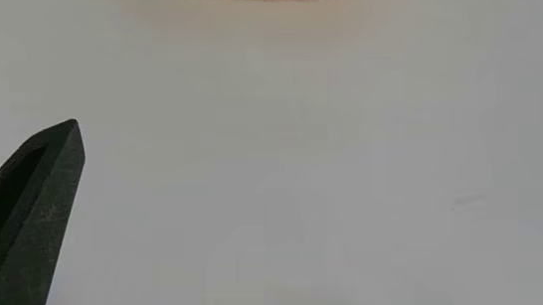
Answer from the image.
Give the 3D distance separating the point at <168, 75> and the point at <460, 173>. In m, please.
0.157 m.

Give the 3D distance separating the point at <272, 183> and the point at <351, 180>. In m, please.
0.037 m.

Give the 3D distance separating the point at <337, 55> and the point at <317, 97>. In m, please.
0.042 m.

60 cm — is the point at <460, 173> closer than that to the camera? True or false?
True.

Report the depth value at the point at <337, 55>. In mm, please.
371 mm.

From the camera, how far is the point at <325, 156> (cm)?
31.1 cm.

